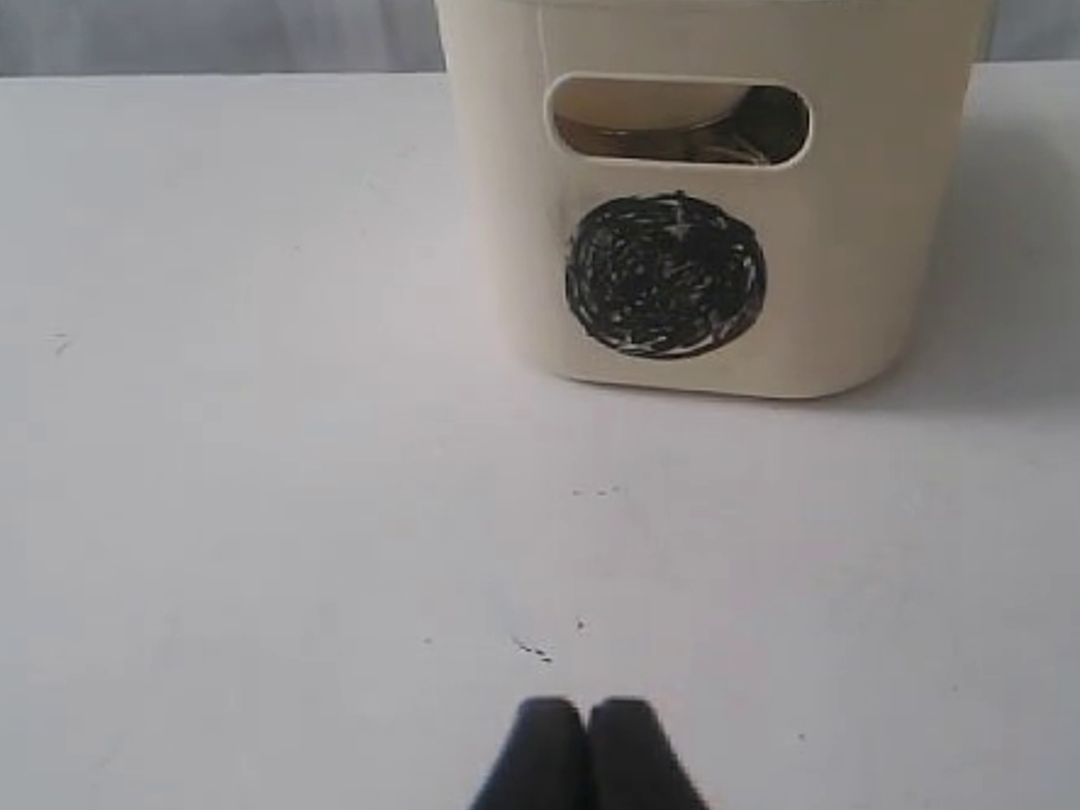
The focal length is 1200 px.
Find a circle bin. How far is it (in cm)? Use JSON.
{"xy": [764, 281], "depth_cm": 38.3}
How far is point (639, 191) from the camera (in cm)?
37.2
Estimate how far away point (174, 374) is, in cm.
45.4
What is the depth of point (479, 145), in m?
0.381
